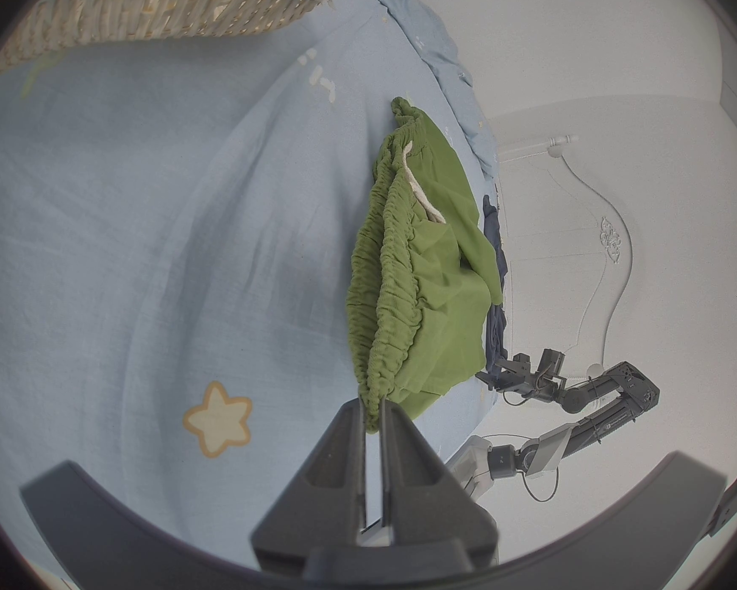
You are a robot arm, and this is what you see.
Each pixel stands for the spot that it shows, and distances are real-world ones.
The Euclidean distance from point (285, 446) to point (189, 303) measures 9 cm.
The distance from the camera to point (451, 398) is 33 cm.
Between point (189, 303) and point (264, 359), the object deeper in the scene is point (264, 359).
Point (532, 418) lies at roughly 72 cm from the camera.
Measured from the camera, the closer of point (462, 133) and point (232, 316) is point (232, 316).
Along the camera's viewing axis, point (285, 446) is 11 cm out.
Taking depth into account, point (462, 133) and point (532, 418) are 113 cm apart.
